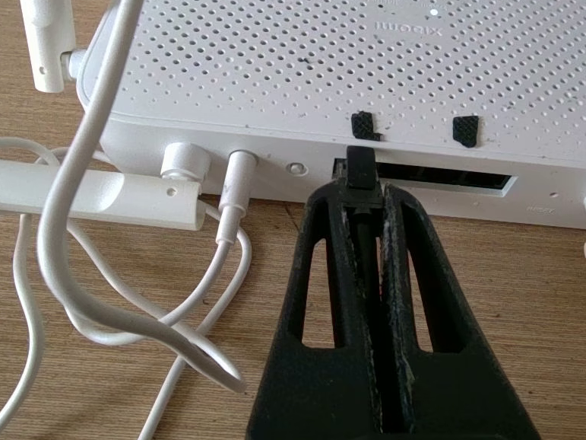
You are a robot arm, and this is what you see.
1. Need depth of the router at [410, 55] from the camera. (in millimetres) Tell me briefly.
The range from the camera to the router at [410, 55] is 163 millimetres.
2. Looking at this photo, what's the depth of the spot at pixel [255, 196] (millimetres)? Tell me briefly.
In this image, the depth of the spot at pixel [255, 196] is roughly 174 millimetres.
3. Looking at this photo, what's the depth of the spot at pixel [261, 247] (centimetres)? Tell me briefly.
From the lens, the spot at pixel [261, 247] is about 16.7 centimetres away.
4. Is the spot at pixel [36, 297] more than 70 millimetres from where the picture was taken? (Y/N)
Y.
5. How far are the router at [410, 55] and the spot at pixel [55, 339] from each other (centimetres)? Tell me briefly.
The distance of the router at [410, 55] from the spot at pixel [55, 339] is about 14.3 centimetres.
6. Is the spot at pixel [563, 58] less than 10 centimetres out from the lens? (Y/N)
N.
